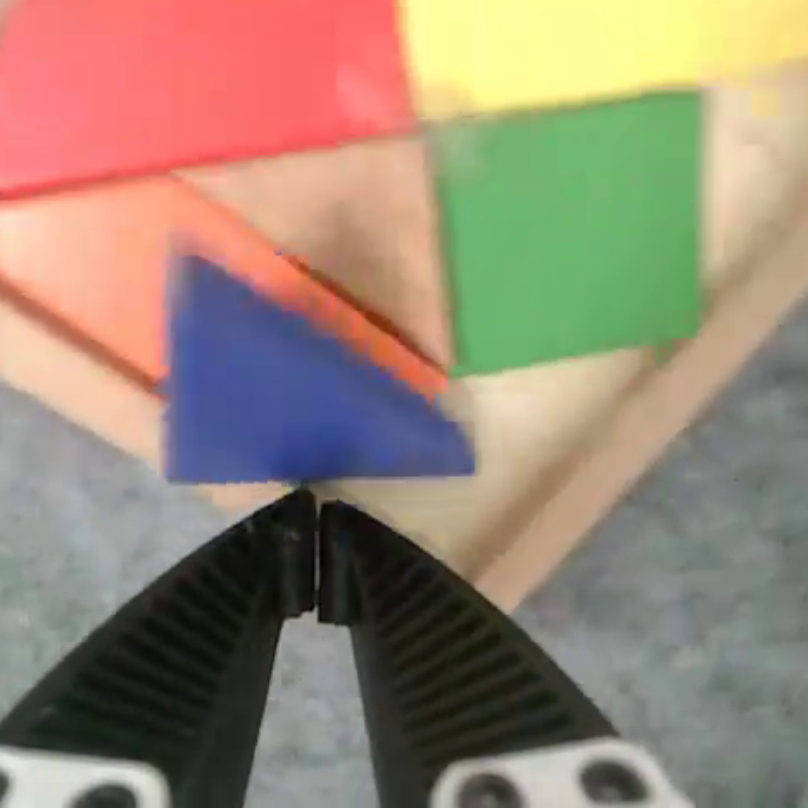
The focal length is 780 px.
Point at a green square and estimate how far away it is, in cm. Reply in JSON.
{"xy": [568, 204], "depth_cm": 11.0}
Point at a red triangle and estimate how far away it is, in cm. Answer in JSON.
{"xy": [106, 78], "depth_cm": 10.1}
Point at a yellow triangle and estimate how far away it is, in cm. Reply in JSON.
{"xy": [496, 44], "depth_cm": 10.2}
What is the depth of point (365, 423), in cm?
11.5
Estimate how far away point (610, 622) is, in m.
0.14
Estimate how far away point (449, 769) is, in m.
0.08
